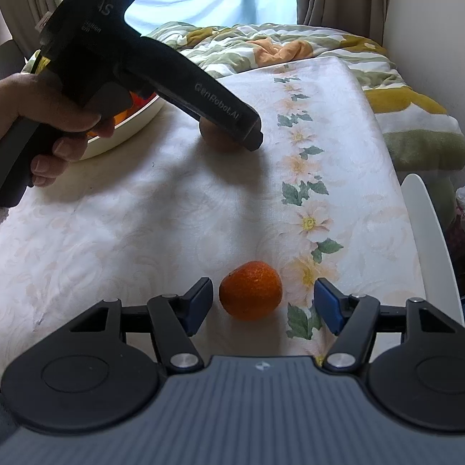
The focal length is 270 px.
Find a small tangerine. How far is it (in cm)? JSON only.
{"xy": [250, 289], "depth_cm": 12.2}
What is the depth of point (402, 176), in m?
0.419
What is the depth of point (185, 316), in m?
0.094
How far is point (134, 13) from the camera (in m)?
1.034
